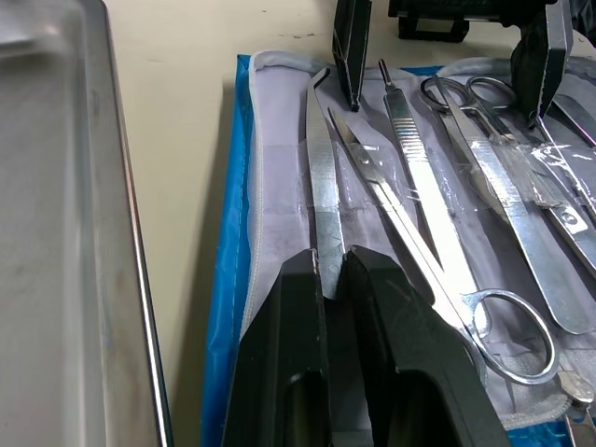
A straight line from the spot at (x=437, y=289) to the tweezers seen at (x=320, y=177) would be 5.3 cm long.
The depth at the tweezers seen at (x=320, y=177) is 12.6 cm.
Depth comparison of the spot at (x=567, y=222) and the spot at (x=279, y=301): the farther is the spot at (x=567, y=222).
Going straight from the spot at (x=279, y=301) to the spot at (x=23, y=54) covers 21.7 cm.
